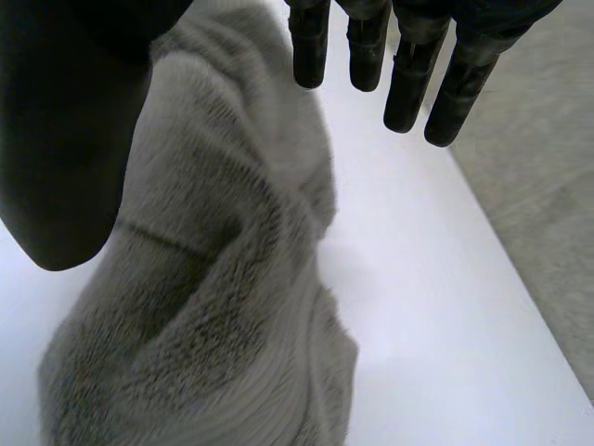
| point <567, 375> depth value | 50 centimeters |
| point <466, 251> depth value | 51 centimeters |
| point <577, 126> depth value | 54 centimeters |
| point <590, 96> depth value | 53 centimeters |
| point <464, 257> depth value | 49 centimeters |
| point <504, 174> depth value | 61 centimeters |
